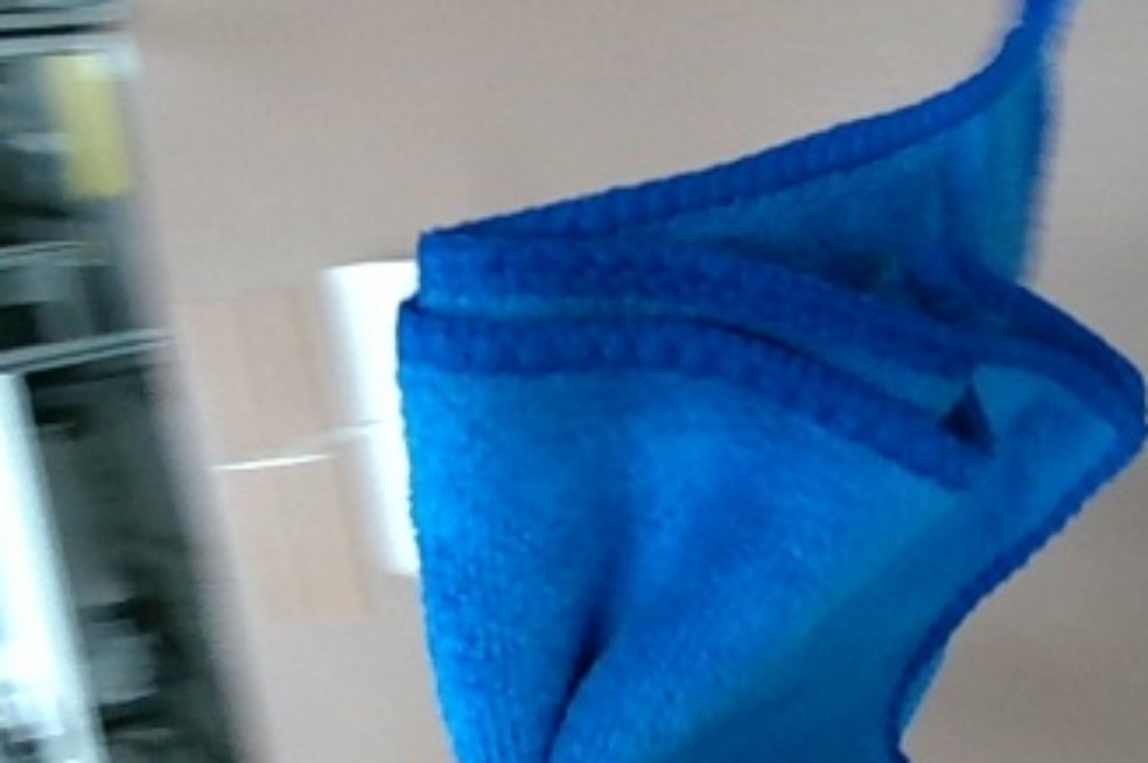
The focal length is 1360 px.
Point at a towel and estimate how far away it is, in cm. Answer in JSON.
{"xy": [750, 418], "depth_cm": 13.7}
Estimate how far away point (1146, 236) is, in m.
0.516
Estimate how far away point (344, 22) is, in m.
1.026
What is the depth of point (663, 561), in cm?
14.3
